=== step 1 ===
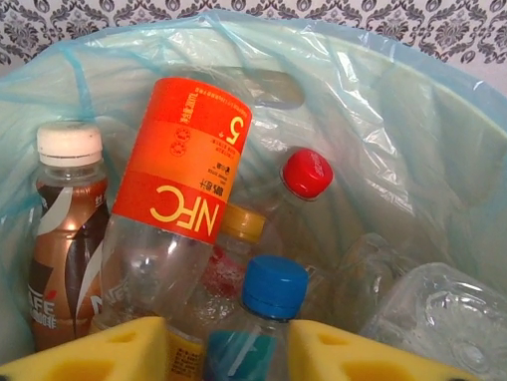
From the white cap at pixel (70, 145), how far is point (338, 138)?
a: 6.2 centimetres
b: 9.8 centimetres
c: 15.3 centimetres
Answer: c
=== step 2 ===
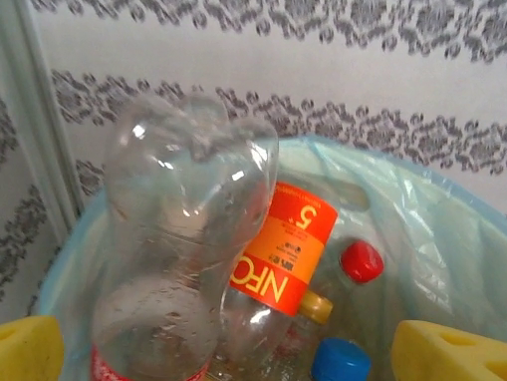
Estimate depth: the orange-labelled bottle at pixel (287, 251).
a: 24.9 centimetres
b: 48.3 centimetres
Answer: a
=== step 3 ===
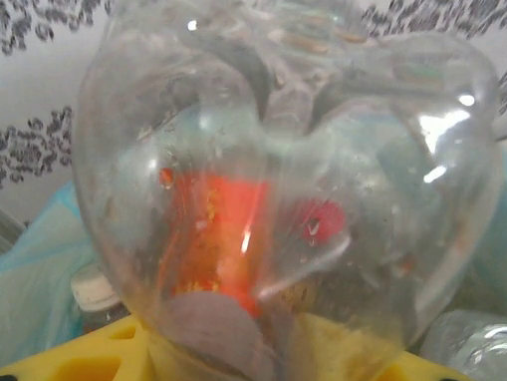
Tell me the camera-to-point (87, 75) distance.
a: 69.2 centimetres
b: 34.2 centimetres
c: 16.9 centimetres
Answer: b
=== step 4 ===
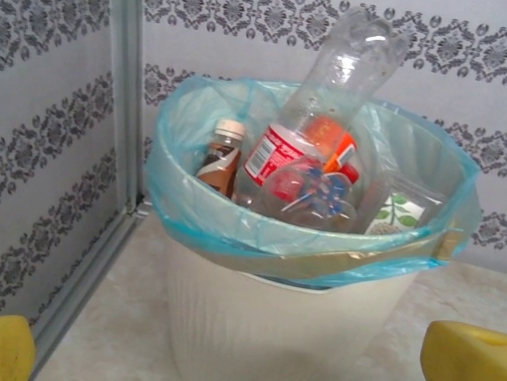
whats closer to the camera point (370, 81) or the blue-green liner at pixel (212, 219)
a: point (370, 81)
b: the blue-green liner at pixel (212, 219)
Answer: b
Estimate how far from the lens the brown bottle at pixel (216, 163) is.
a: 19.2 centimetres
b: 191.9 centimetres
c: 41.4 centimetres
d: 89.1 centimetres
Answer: c
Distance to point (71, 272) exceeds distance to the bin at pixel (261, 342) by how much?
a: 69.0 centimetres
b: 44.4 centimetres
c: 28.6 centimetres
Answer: c
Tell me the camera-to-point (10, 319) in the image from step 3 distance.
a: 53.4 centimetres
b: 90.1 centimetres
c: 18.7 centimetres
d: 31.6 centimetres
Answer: c
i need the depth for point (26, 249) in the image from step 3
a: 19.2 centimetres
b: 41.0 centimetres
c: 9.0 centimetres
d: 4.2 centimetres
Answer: a
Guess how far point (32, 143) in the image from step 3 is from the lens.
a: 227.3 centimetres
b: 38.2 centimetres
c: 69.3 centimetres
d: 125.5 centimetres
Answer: b
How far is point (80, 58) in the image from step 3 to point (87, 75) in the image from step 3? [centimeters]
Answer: 1.6 centimetres.
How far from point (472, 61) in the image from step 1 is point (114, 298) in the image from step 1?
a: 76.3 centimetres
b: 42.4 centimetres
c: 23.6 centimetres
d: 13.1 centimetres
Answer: b
